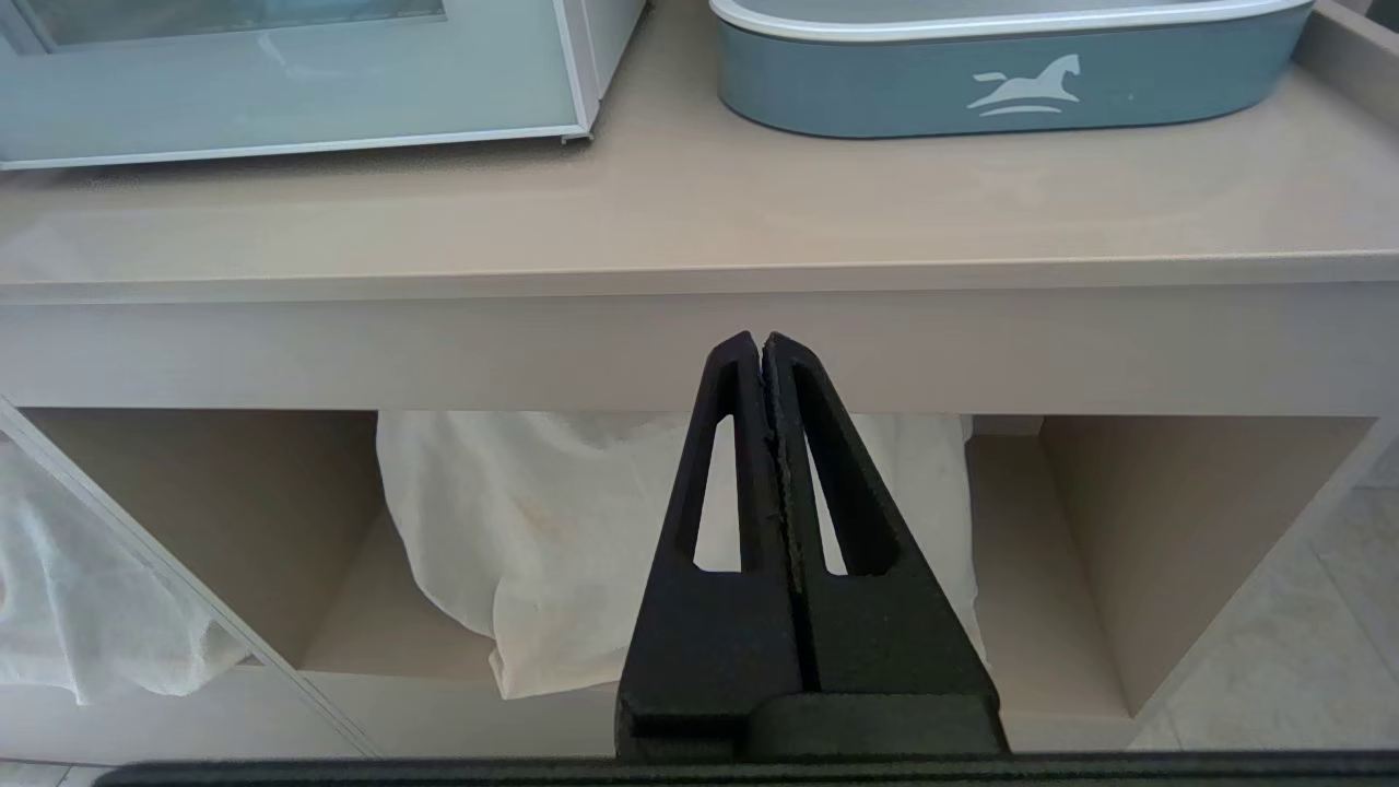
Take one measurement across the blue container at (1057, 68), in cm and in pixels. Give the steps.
True size ≈ 30.3 cm
Edge pixels: (722, 68), (1284, 68)
Apparent size = 1284 - 722 = 562 px
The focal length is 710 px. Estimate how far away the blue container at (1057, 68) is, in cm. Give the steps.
Depth = focal length * true size / apparent size = 710 * 30.3 / 562 = 38.3 cm
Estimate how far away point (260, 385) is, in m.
0.412
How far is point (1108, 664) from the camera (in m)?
0.659
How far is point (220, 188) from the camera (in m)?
0.425
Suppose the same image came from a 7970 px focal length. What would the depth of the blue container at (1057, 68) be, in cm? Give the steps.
Depth = focal length * true size / apparent size = 7970 * 30.3 / 562 = 429.7 cm
